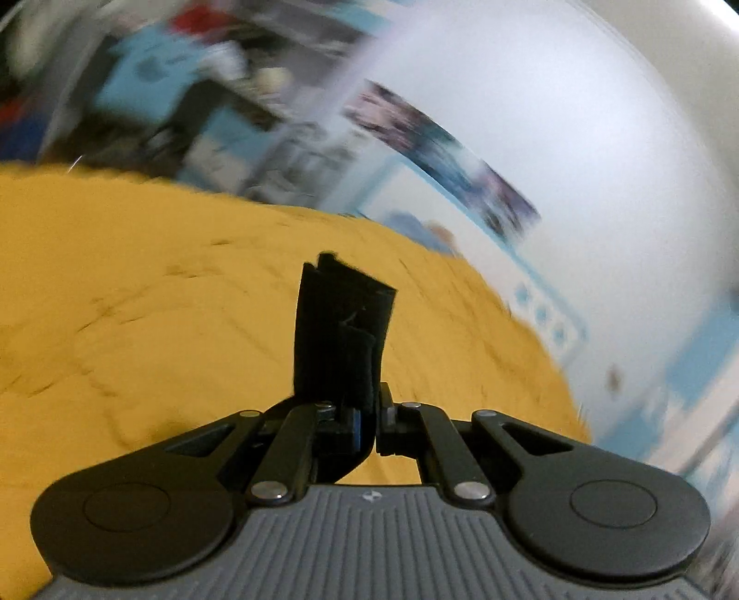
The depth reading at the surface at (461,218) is 1.87 m.
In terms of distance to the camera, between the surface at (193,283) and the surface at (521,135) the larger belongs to the surface at (521,135).
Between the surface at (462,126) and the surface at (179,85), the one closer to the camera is the surface at (179,85).
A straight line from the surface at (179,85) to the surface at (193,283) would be 1.38 m long.
